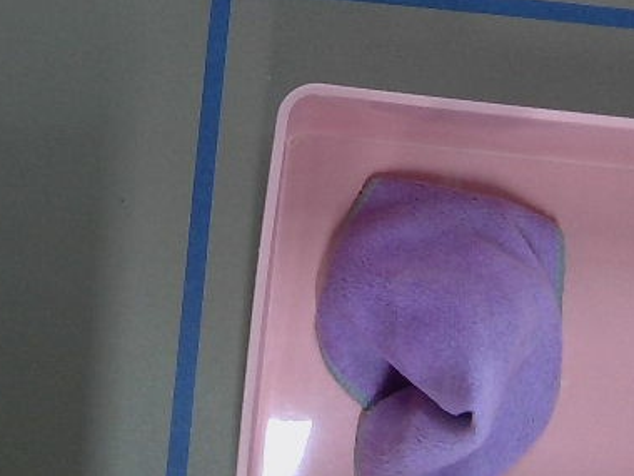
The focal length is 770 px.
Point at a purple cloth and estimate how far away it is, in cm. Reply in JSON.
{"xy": [441, 294], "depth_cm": 32.2}
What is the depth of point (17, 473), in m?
0.382
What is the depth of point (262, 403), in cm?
38.2
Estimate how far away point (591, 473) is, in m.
0.391
